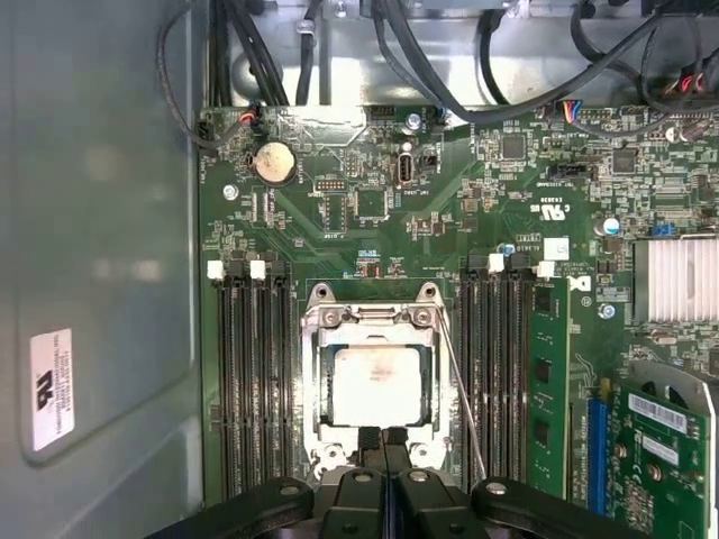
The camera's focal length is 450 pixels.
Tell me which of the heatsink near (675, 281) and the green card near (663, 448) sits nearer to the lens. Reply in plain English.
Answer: Looking at the heatsink near (675, 281) and the green card near (663, 448), what sits nearer the lens is the green card.
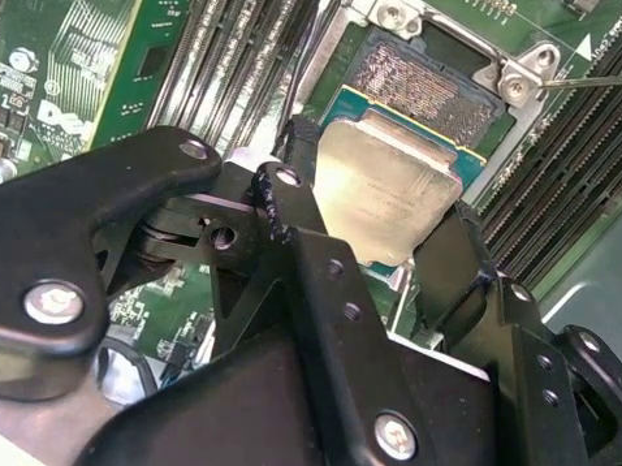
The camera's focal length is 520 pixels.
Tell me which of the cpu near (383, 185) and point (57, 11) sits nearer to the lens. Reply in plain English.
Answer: Looking at the cpu near (383, 185) and point (57, 11), what sits nearer the lens is the cpu near (383, 185).
